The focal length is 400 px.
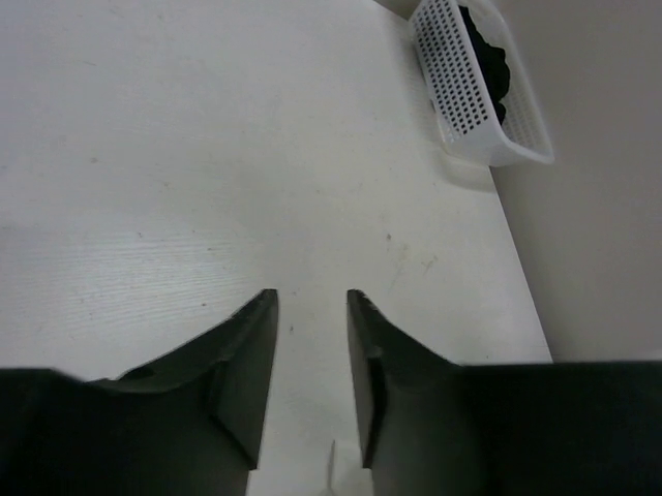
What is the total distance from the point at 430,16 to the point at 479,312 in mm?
514

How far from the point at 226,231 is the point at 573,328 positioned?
0.693m

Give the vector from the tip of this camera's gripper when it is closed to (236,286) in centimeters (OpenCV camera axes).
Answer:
(-7.0, 1.2, 19.9)

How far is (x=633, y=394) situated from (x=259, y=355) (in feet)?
0.384

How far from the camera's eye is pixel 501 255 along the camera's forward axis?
0.706 meters

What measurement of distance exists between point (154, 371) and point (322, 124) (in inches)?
17.52

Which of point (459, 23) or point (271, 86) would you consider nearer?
point (271, 86)

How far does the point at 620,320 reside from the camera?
27.29 inches

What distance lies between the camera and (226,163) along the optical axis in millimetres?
377

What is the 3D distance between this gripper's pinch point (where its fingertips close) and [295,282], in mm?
244

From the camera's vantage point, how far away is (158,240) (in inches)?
12.39

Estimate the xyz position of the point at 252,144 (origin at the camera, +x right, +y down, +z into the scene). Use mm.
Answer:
(-71, -110, 405)

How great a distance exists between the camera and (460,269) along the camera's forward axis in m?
0.602

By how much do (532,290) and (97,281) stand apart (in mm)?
732

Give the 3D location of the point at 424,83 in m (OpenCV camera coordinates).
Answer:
(0.177, -0.299, 0.701)

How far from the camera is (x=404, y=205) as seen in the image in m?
0.551

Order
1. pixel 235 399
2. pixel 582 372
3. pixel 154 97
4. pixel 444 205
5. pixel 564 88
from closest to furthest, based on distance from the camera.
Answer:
pixel 582 372, pixel 235 399, pixel 154 97, pixel 444 205, pixel 564 88

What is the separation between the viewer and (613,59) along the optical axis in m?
0.690

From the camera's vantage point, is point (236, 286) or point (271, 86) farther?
point (271, 86)

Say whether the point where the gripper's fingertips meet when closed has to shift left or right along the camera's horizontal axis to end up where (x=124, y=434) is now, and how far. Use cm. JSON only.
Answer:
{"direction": "left", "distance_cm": 2.1}

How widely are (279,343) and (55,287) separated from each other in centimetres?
17.9

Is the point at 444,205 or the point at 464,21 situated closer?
the point at 444,205

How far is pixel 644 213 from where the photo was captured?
66.3 cm

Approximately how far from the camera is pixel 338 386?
15.39 inches

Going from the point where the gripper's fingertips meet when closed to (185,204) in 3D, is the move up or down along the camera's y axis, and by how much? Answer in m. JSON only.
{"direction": "up", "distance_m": 0.058}

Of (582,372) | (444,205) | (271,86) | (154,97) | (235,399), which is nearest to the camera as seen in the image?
(582,372)

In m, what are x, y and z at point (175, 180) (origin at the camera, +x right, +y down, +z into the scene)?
(-0.125, -0.062, 0.338)
